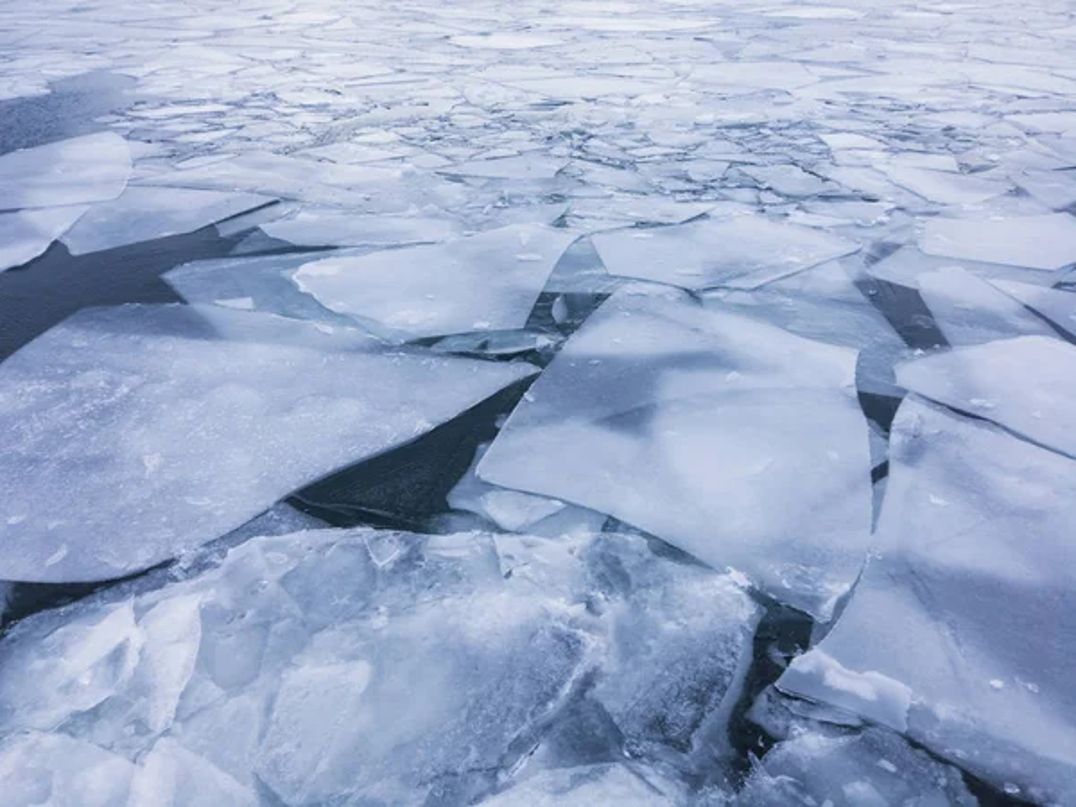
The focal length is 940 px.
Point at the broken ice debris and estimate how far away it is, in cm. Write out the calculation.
Position in the image: (705, 442)
Edge pixels: (540, 377), (870, 506)
Size in the image = √((870 − 540)² + (506 − 377)²) = 354 px
True size ≈ 120.0 cm
Distance = focal length × true size / size in the image = 940 × 120.0 / 354 = 318.6 cm
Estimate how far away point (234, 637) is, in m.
2.473
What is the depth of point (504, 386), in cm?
349.5
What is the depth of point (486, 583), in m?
2.637
